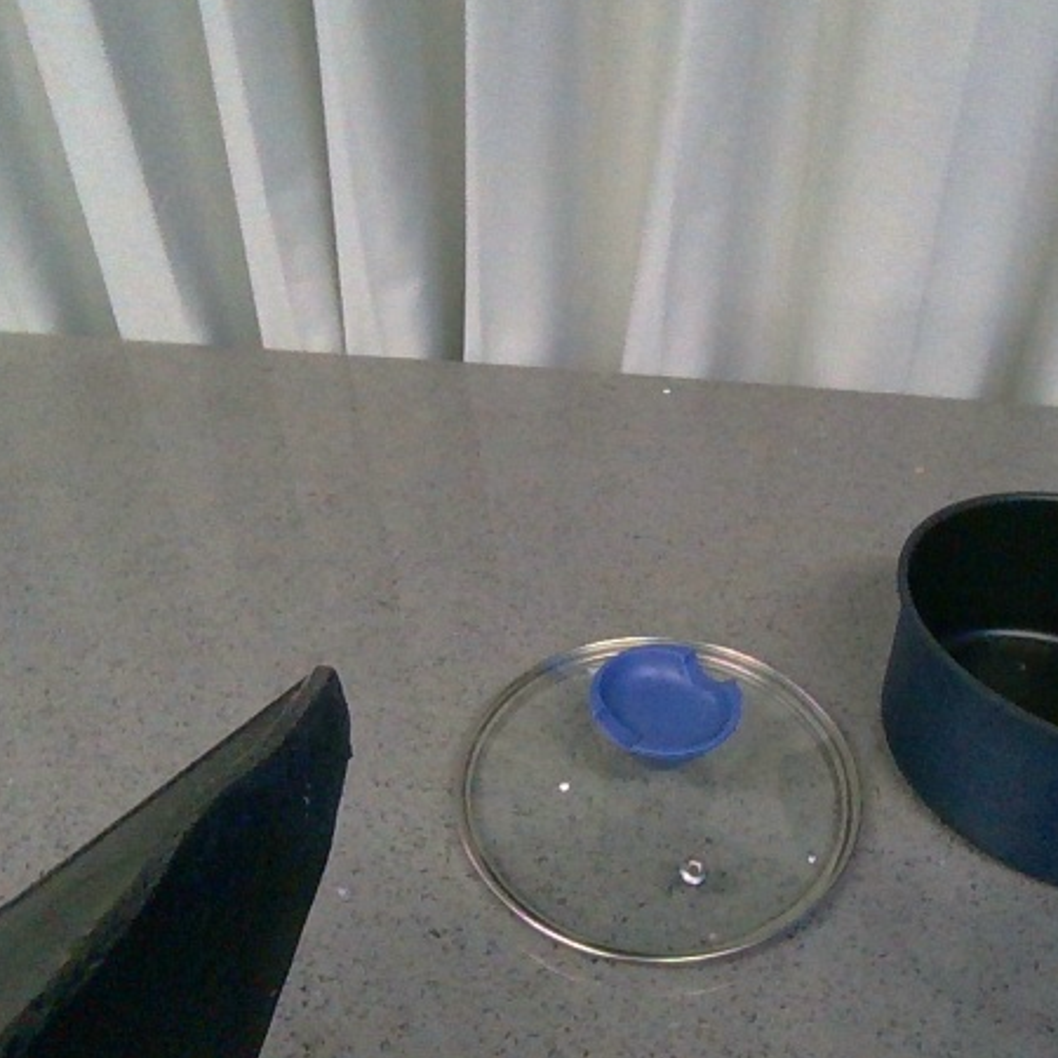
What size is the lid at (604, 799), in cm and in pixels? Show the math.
True size ≈ 16.6 cm
Endpoints: (461, 799), (859, 799)
Apparent size = 859 - 461 = 398 px
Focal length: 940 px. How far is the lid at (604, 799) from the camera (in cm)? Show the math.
Depth = focal length · true size / apparent size = 940 · 16.6 / 398 = 39.2 cm
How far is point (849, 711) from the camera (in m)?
0.44
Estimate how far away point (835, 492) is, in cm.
60.8
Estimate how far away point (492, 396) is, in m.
0.73
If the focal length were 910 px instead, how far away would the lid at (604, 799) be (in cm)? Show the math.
Depth = focal length · true size / apparent size = 910 · 16.6 / 398 = 38.0 cm
